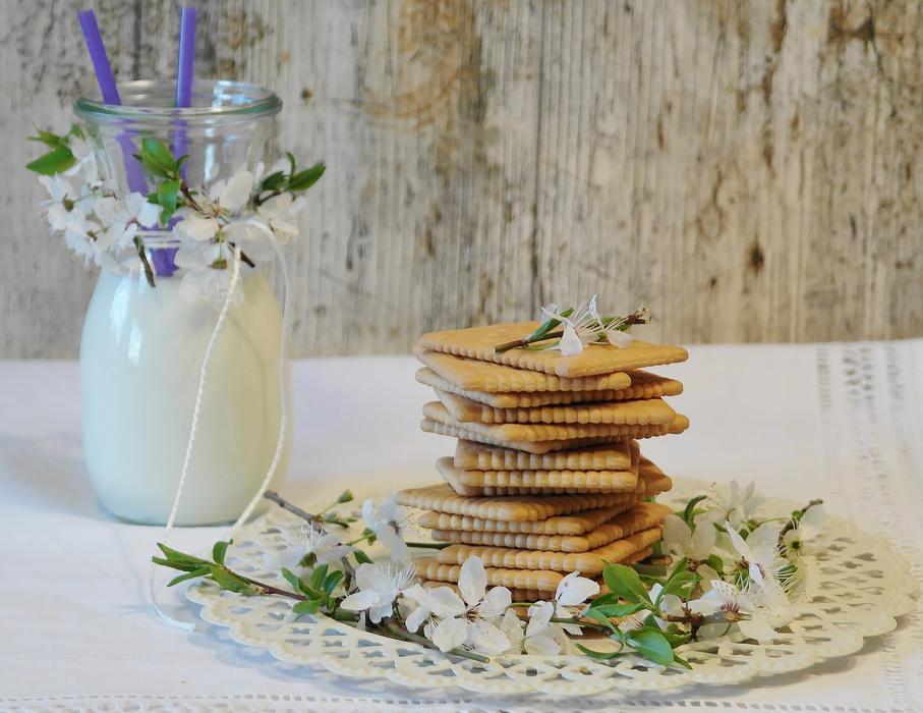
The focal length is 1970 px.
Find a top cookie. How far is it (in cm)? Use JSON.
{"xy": [550, 357], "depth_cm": 56.2}
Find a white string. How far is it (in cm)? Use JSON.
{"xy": [199, 398], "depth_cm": 65.2}
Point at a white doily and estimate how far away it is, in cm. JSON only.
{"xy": [355, 653], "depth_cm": 52.9}
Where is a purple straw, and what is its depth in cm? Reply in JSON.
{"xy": [181, 101], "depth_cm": 66.4}
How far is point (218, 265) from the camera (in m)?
0.65
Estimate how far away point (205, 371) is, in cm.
65.6
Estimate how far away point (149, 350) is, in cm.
65.8
